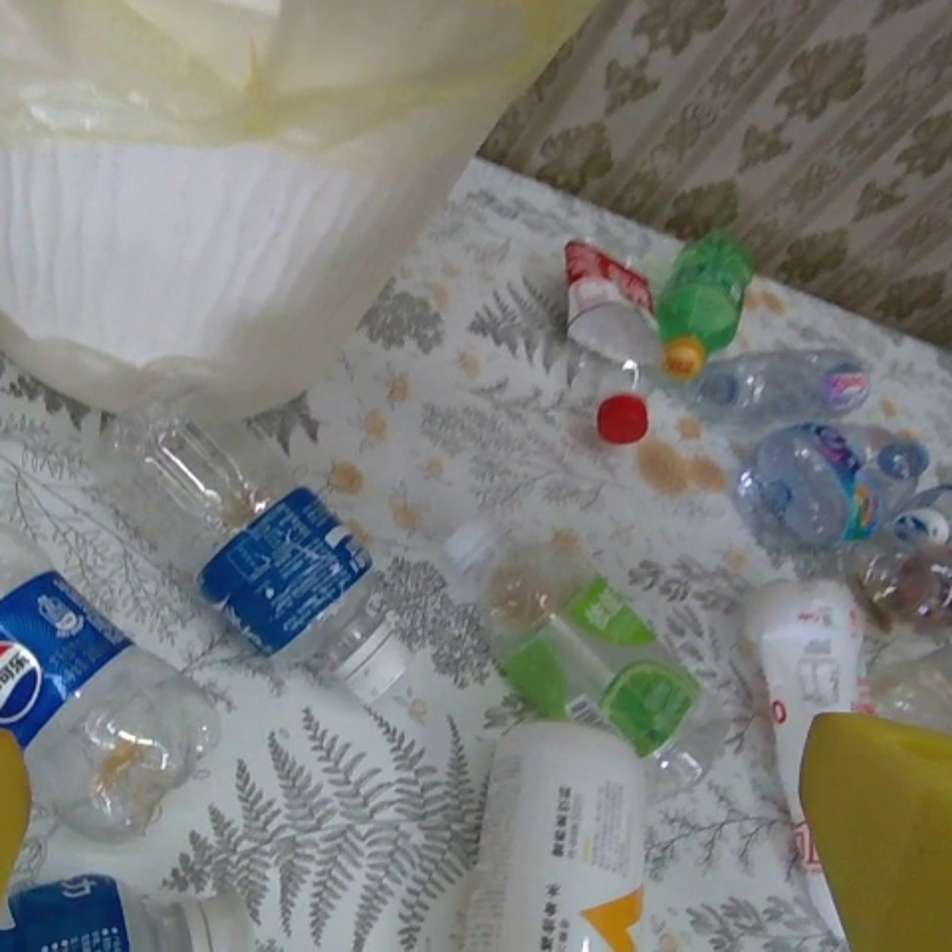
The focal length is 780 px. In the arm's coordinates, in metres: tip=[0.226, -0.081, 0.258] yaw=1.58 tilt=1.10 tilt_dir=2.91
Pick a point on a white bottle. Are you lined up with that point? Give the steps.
White bottle: pixel (556, 883)
Where the gripper would land, going straight down: (146, 910)
Error right in the picture ≈ 0.141 m
Error up in the picture ≈ 0.011 m
Picture right, in the arm's axes = (cos(yaw), sin(yaw)) = (cos(1.58), sin(1.58)) = (-0.009, 1.000)
Picture up, in the arm's axes = (-sin(yaw), cos(yaw)) = (-1.000, -0.009)
Move = error right * picture right + error up * picture up = 0.141 * (-0.009, 1.000) + 0.011 * (-1.000, -0.009) = (-0.012, 0.141) m
New position = tip + move = (0.226, -0.081) + (-0.012, 0.141) = (0.214, 0.060) m
Length of the move = sqrt((-0.012)^2 + 0.141^2) = 0.142 m
Lined up (within 0.02 m)? 0.142 >= 0.02, so no
